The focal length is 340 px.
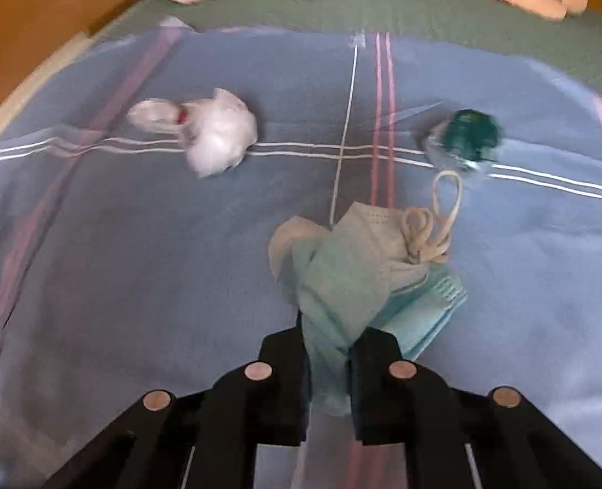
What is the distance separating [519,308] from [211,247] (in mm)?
234

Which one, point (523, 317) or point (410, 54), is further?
point (410, 54)

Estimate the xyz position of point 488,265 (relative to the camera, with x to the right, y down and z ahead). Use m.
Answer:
(0.139, 0.018, 0.224)

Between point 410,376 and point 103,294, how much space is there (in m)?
0.244

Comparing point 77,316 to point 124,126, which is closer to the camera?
point 77,316

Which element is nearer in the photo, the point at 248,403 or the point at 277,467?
the point at 248,403

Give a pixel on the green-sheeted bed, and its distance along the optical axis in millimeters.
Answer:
[445, 17], 485 millimeters

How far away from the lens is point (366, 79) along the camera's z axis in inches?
14.14

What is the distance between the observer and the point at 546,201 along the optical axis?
0.248 meters

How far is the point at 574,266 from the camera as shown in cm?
21.2

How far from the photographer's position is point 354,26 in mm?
457

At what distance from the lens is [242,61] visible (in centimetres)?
40.5

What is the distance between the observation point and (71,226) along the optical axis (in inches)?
10.80

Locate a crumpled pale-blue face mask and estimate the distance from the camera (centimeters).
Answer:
[368,270], 9.5 centimeters

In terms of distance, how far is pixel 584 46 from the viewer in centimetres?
46.1

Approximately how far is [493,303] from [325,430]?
0.143 m

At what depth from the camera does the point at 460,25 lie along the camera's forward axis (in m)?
0.465

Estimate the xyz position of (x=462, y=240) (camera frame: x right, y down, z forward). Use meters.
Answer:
(0.123, -0.002, 0.238)

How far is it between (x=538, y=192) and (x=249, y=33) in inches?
18.43

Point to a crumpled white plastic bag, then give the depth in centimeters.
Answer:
(214, 132), 25.5 centimeters

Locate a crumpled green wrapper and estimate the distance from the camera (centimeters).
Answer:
[467, 135], 22.2 centimeters
